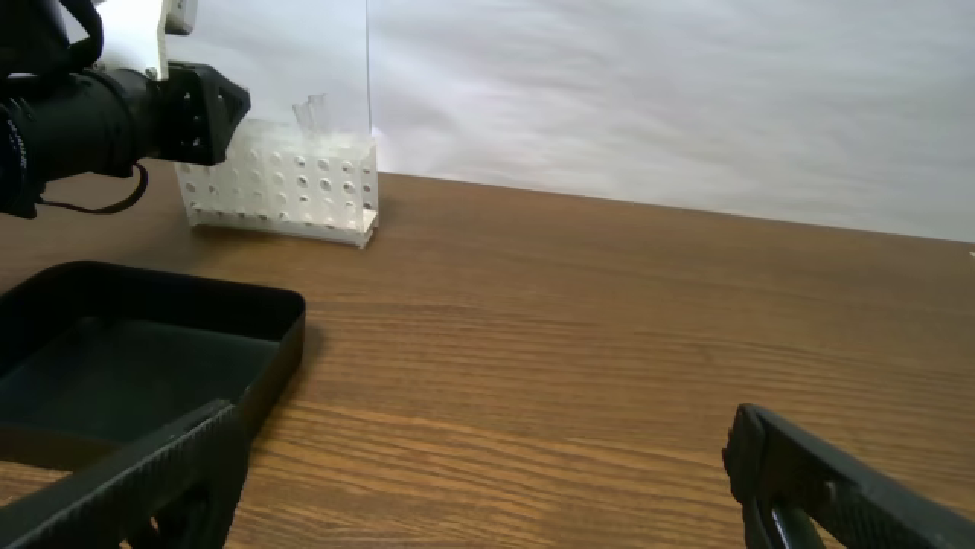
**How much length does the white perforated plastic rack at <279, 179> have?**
19.0 cm.

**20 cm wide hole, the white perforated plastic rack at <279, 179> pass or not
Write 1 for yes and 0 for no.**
1

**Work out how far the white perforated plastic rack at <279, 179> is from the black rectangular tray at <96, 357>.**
20.8 cm.

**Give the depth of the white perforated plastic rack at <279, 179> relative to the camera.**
46.5 cm.

